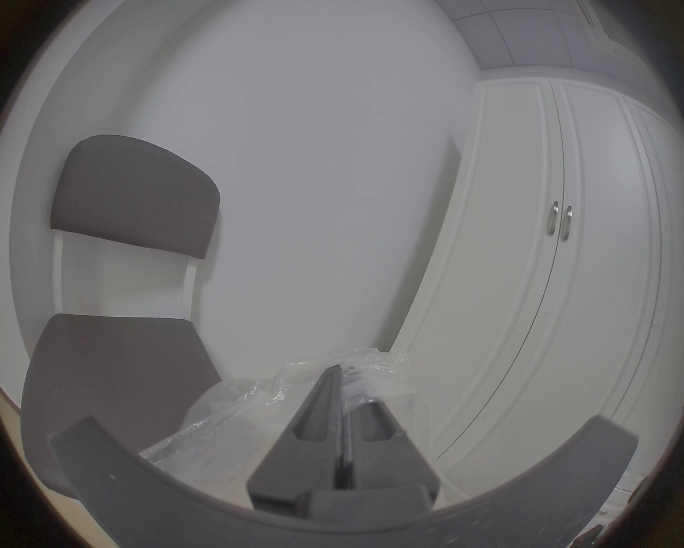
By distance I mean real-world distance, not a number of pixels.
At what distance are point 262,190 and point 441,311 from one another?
675 mm

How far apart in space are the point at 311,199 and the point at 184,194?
35.2 centimetres

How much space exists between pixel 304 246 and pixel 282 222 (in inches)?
4.15

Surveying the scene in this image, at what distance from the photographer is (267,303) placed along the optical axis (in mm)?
575

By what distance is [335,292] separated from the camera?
0.720 m

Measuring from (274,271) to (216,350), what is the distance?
33.8 centimetres

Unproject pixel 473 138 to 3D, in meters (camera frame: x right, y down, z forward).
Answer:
(0.543, -0.562, 0.548)

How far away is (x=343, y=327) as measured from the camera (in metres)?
0.813

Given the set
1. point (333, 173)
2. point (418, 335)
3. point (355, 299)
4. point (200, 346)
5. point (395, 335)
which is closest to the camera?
point (200, 346)

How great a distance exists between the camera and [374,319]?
0.926m

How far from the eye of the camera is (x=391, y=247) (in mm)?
820

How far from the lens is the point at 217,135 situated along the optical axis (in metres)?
0.337

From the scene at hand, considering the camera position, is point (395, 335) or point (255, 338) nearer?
point (255, 338)

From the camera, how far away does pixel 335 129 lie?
1.640 ft

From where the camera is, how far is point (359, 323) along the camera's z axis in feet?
2.853

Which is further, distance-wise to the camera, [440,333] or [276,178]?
[440,333]

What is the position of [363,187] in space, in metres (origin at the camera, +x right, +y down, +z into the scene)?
(0.078, -0.319, 0.632)

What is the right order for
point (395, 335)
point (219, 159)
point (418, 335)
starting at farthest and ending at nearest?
point (395, 335) → point (418, 335) → point (219, 159)

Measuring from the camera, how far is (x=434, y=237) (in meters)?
1.008

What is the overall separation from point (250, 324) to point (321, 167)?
1.823ft

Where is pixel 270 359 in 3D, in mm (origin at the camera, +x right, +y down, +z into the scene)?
(-276, 328, 650)

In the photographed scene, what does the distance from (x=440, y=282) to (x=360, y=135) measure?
1.942 ft
